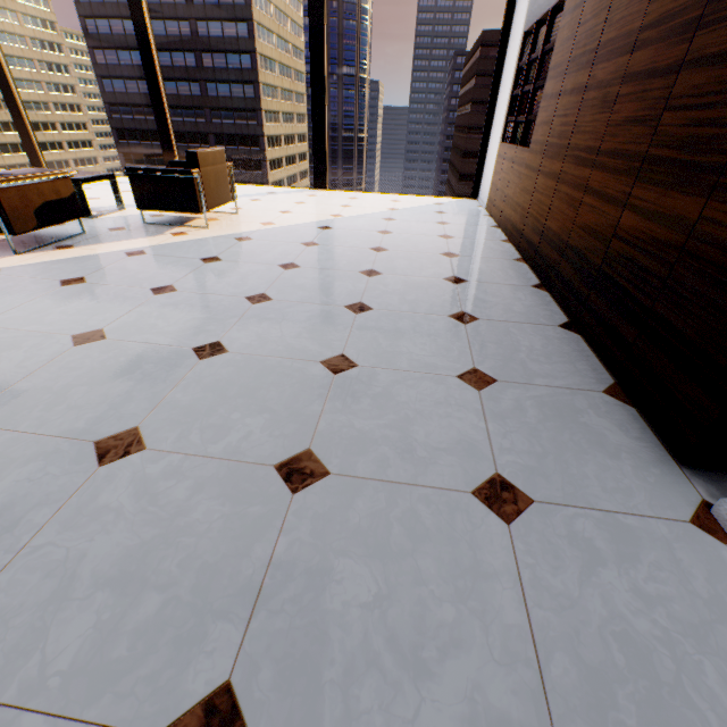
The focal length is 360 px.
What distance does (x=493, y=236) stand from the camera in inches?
178

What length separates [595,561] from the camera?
1140 millimetres

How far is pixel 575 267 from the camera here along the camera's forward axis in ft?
8.40

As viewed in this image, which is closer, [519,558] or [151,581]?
[151,581]

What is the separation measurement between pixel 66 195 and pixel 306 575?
4405 millimetres

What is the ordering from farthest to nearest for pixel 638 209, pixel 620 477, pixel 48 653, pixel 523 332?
1. pixel 523 332
2. pixel 638 209
3. pixel 620 477
4. pixel 48 653

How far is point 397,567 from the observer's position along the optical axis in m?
1.10

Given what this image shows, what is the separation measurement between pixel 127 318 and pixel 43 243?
88.2 inches

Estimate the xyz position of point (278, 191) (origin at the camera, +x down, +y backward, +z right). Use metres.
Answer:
(-3.19, -6.75, -1.57)

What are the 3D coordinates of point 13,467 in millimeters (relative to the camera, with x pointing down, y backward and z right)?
(387, -1354, -1305)

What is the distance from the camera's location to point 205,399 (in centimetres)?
172

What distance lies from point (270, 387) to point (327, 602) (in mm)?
1033

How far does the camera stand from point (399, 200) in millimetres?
6434

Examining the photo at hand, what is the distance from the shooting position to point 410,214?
5484 mm

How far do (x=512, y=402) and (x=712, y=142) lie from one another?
132 cm

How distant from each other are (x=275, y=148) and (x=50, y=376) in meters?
73.2

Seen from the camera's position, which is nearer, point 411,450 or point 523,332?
point 411,450

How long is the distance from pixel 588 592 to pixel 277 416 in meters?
1.27

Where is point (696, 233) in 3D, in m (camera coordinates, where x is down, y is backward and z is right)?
(-0.54, -1.51, 1.38)

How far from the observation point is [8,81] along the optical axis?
6773 millimetres

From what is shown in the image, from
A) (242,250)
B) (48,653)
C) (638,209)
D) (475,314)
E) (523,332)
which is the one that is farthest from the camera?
(242,250)

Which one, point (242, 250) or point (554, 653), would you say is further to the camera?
point (242, 250)

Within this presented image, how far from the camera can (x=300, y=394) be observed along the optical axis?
1.78m
